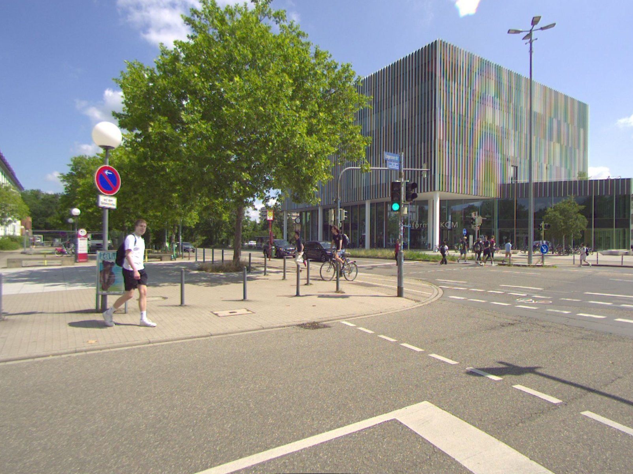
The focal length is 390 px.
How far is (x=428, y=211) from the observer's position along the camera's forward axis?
63.5 meters

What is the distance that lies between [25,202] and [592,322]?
46073 millimetres

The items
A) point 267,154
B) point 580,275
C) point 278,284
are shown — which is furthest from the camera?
point 580,275

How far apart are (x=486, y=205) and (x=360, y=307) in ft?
193

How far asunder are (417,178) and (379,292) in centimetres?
4694

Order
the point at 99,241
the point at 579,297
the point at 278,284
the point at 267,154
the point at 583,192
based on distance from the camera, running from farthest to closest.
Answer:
the point at 583,192, the point at 99,241, the point at 267,154, the point at 278,284, the point at 579,297

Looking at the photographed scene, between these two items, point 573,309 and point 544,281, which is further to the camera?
point 544,281

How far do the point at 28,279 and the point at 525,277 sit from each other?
1895 centimetres

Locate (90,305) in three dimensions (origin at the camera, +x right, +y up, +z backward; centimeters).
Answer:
(-504, -146, -870)

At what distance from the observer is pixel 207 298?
9.51 meters

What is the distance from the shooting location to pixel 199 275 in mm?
14920

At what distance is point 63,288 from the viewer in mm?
11492

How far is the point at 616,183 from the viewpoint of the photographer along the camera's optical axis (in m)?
54.8

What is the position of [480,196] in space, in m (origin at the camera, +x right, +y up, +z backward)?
(26.17, 6.13, -61.98)

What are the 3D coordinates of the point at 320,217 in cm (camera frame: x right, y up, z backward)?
(78, 382, -7775)

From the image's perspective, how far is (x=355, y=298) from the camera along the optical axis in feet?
32.9

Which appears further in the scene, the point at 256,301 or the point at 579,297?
the point at 579,297

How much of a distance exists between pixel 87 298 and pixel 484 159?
59859 millimetres

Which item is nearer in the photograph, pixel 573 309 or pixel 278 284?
pixel 573 309

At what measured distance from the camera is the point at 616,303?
926 centimetres

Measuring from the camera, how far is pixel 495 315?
8.07 m

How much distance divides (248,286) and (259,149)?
5194 millimetres

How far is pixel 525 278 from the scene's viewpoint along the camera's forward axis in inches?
598
